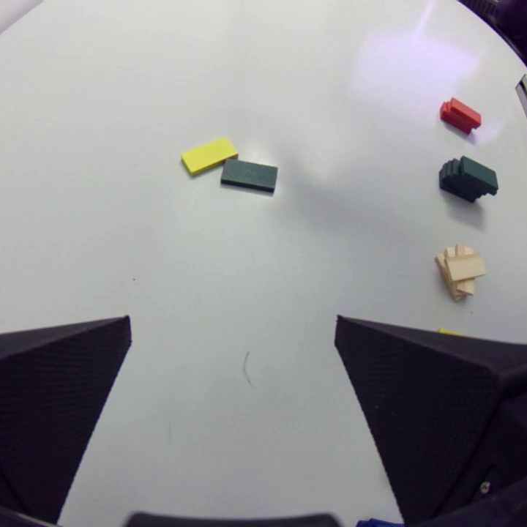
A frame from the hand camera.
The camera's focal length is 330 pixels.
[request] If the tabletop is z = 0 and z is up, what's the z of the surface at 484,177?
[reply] about 35 millimetres
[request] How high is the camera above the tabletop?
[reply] about 213 millimetres
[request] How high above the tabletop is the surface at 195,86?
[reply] about 0 millimetres
